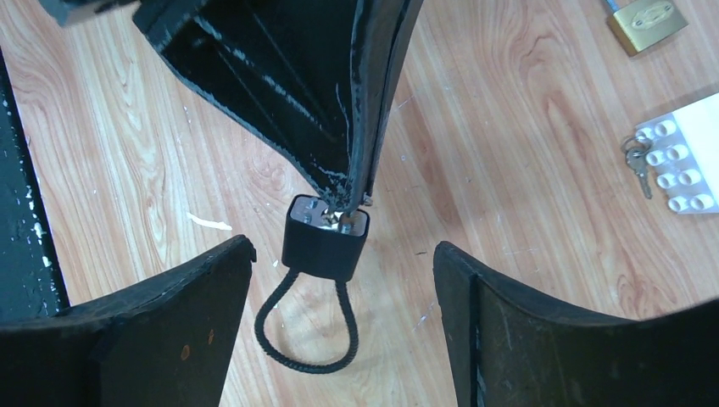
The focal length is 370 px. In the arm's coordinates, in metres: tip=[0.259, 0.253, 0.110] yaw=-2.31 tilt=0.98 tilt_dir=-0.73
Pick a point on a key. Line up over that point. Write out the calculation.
Key: pixel (331, 218)
Where the gripper would land: (341, 245)
Error right in the picture ≈ -0.003 m
Error up in the picture ≈ 0.011 m
Picture right, in the arm's axes = (cos(yaw), sin(yaw)) = (cos(-2.31), sin(-2.31)) = (-0.674, -0.739)
Picture up, in the arm's axes = (-sin(yaw), cos(yaw)) = (0.739, -0.674)
Move = error right × picture right + error up × picture up = -0.003 × (-0.674, -0.739) + 0.011 × (0.739, -0.674) = (0.010, -0.005) m
New position = tip + move = (0.259, 0.253) + (0.010, -0.005) = (0.269, 0.248) m
Distance to move = √(0.010² + (-0.005)²) = 0.011 m
Lined up already (within 0.02 m)? 0.011 < 0.02, so yes
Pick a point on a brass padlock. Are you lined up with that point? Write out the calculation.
Brass padlock: pixel (649, 23)
Where the gripper would land: (341, 245)
Error right in the picture ≈ 0.196 m
Error up in the picture ≈ 0.141 m
Picture right, in the arm's axes = (cos(yaw), sin(yaw)) = (cos(-2.31), sin(-2.31)) = (-0.674, -0.739)
Picture up, in the arm's axes = (-sin(yaw), cos(yaw)) = (0.739, -0.674)
Move = error right × picture right + error up × picture up = 0.196 × (-0.674, -0.739) + 0.141 × (0.739, -0.674) = (-0.028, -0.240) m
New position = tip + move = (0.259, 0.253) + (-0.028, -0.240) = (0.231, 0.013) m
Distance to move = √((-0.028)² + (-0.240)²) = 0.242 m
Lined up (within 0.02 m)? 0.242 ≥ 0.02, so no
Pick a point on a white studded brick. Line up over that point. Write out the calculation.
White studded brick: pixel (690, 153)
Where the gripper would land: (341, 245)
Error right in the picture ≈ 0.199 m
Error up in the picture ≈ 0.052 m
Picture right, in the arm's axes = (cos(yaw), sin(yaw)) = (cos(-2.31), sin(-2.31)) = (-0.674, -0.739)
Picture up, in the arm's axes = (-sin(yaw), cos(yaw)) = (0.739, -0.674)
Move = error right × picture right + error up × picture up = 0.199 × (-0.674, -0.739) + 0.052 × (0.739, -0.674) = (-0.096, -0.182) m
New position = tip + move = (0.259, 0.253) + (-0.096, -0.182) = (0.163, 0.071) m
Distance to move = √((-0.096)² + (-0.182)²) = 0.206 m
Lined up already (within 0.02 m)? 0.206 ≥ 0.02, so no
